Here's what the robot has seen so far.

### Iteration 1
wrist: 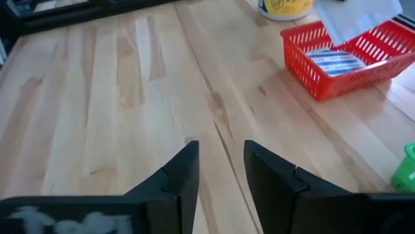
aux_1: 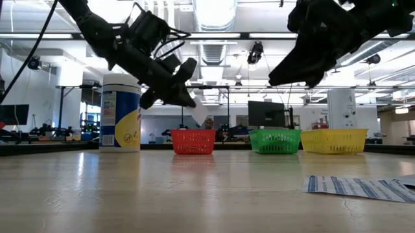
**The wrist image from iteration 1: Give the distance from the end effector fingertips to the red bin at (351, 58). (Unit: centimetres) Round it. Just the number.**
32


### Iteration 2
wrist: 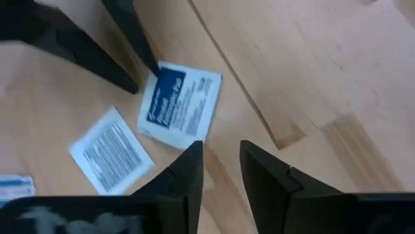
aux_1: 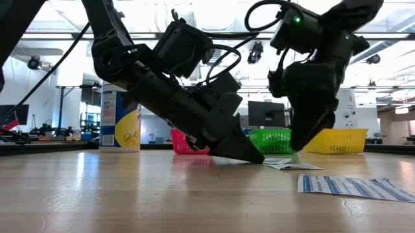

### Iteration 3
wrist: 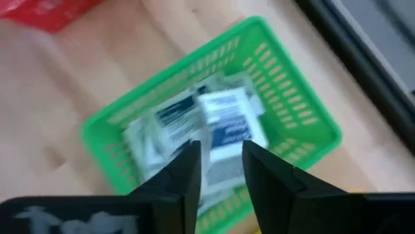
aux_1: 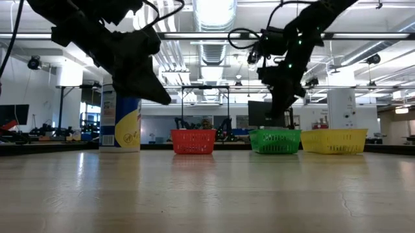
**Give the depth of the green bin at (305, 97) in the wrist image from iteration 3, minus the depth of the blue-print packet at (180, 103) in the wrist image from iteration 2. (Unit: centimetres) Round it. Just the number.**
2

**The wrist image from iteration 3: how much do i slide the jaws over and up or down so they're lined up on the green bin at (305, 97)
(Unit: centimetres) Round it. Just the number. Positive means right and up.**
[6, 1]

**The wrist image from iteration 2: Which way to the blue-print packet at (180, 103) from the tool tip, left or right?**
left

